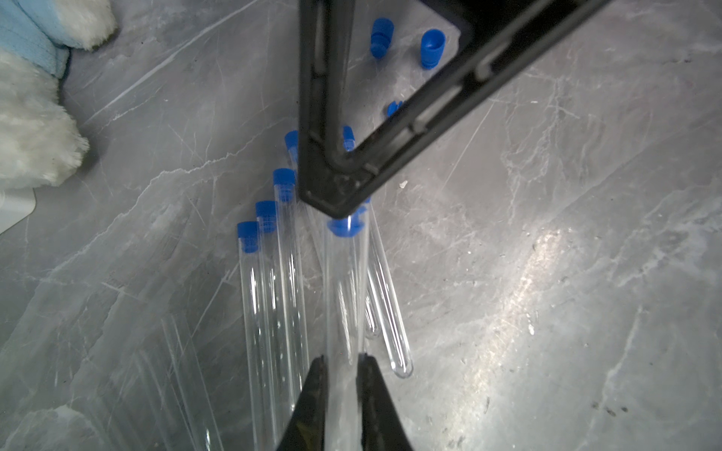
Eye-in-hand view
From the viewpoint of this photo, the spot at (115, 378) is 0.20 m away.
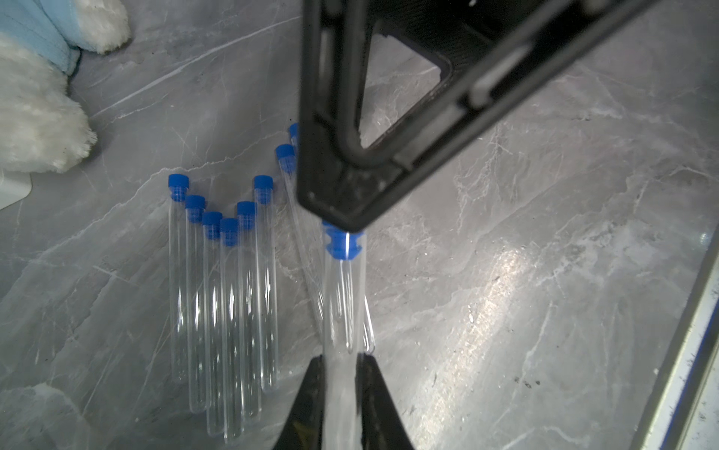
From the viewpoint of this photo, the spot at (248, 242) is 0.21 m away.
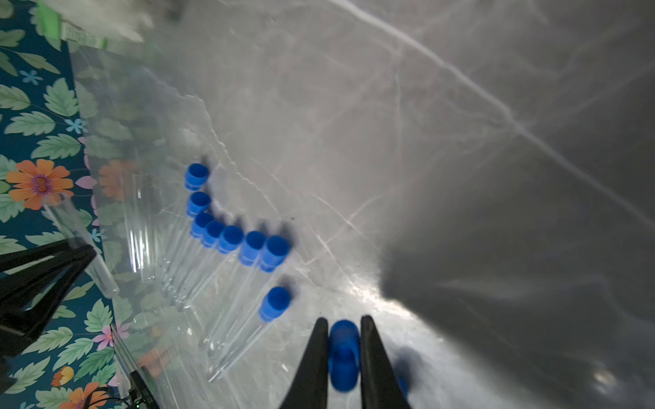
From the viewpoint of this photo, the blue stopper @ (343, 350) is 0.08 m away.
